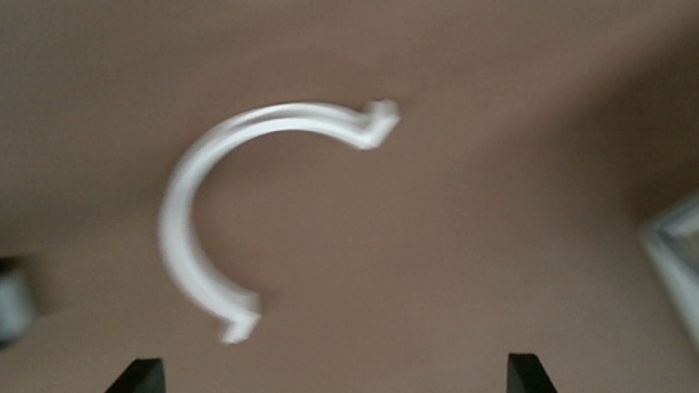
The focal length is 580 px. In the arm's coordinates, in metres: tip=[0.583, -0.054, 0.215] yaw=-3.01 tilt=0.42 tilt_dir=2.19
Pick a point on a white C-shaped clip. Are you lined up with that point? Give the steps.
White C-shaped clip: pixel (182, 203)
Spot straight below the gripper: (282, 95)
Offset right in the picture ≈ -0.069 m
Offset up in the picture ≈ -0.059 m
Picture right, in the arm's axes = (cos(yaw), sin(yaw)) = (cos(-3.01), sin(-3.01)) = (-0.991, -0.131)
Picture up, in the arm's axes = (-sin(yaw), cos(yaw)) = (0.131, -0.991)
Move = offset right × picture right + offset up × picture up = -0.069 × (-0.991, -0.131) + (-0.059) × (0.131, -0.991) = (0.061, 0.068) m
Goal = tip + move = (0.583, -0.054) + (0.061, 0.068) = (0.644, 0.014) m
Length of the move = √(0.061² + 0.068²) = 0.091 m
Lined up (within 0.02 m)? 0.091 ≥ 0.02, so no
